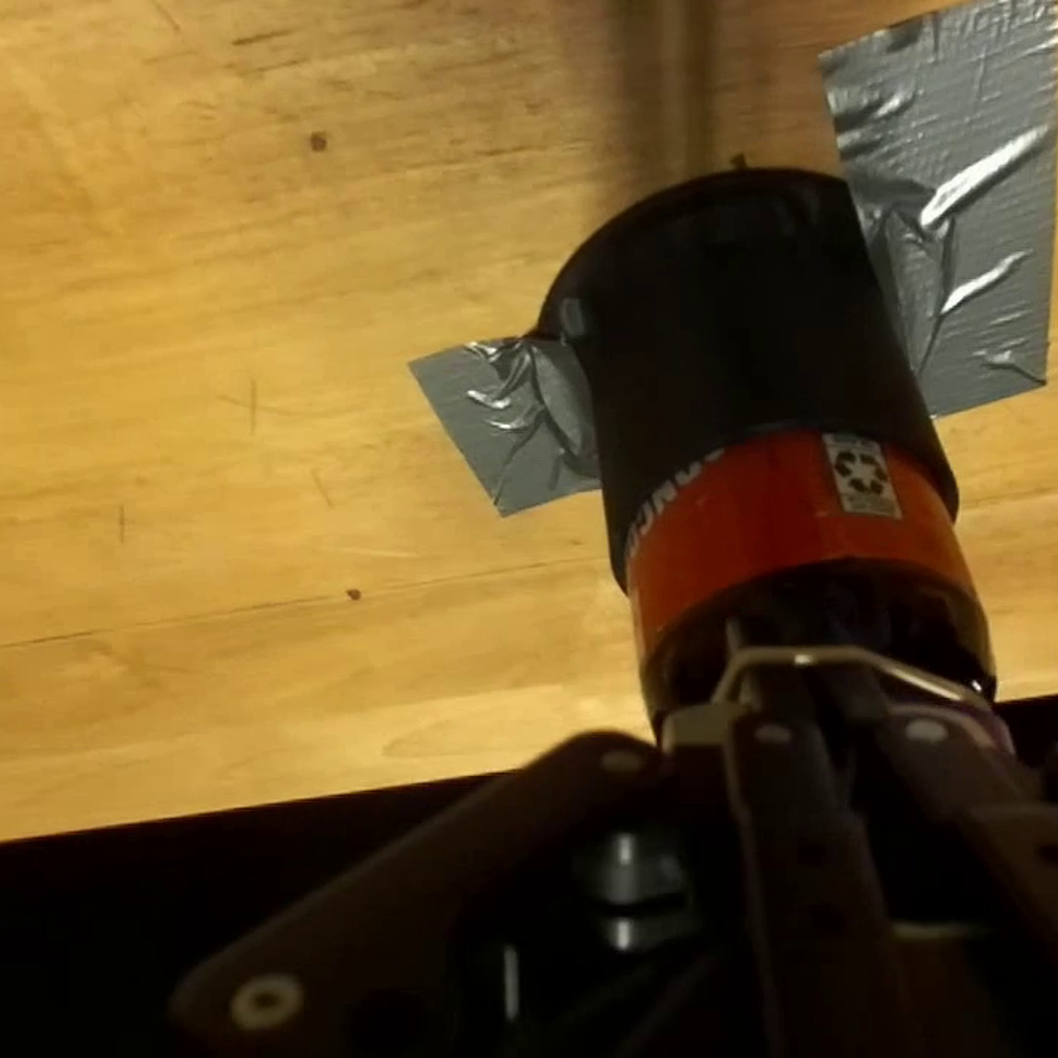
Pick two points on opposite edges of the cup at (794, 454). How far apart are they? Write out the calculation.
True size: about 7.1 cm
Edges: (606, 514), (926, 412)
Apparent size = sqrt((926 - 606)^2 + (514 - 412)^2) = 336 px
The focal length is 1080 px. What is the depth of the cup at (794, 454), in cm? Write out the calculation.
Depth = focal length * true size / apparent size = 1080 * 7.1 / 336 = 22.8 cm
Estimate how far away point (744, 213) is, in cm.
24.3
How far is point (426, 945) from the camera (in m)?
0.092
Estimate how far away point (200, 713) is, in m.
0.420
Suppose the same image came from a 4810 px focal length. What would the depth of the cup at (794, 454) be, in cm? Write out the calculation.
Depth = focal length * true size / apparent size = 4810 * 7.1 / 336 = 101.6 cm
